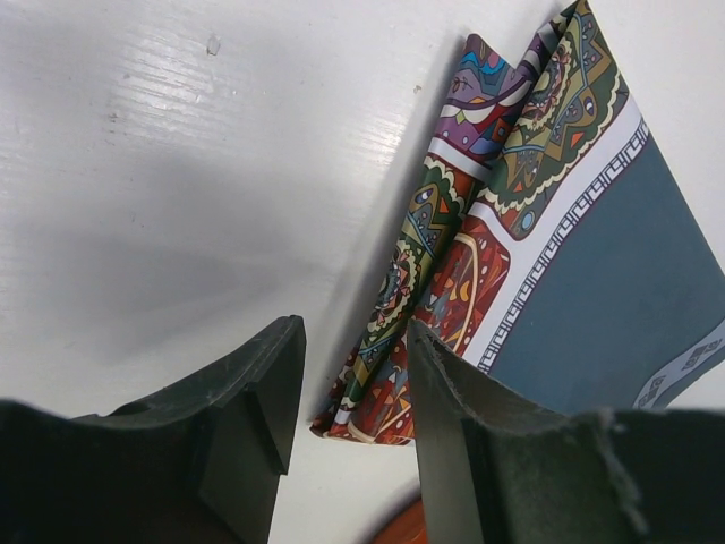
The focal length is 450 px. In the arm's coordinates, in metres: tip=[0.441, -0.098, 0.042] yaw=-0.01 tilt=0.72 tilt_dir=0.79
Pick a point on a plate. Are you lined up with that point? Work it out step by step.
Plate: pixel (397, 527)
Going straight down, the gripper lands at: (313, 289)
Offset right in the image ≈ 0.045 m
Offset up in the image ≈ -0.166 m
Image right, in the arm's axes = (cos(yaw), sin(yaw)) = (cos(-0.01), sin(-0.01)) = (1.000, -0.010)
Image up, in the arm's axes = (-sin(yaw), cos(yaw)) = (0.010, 1.000)
Move = offset right · image right + offset up · image up = 0.045 · (1.000, -0.010) + (-0.166) · (0.010, 1.000) = (0.043, -0.166) m
Target = tip + move = (0.441, -0.098) + (0.043, -0.166) = (0.484, -0.264) m
Length of the move = √(0.043² + (-0.166)²) = 0.171 m
Lined up (within 0.02 m)? 0.171 ≥ 0.02, so no
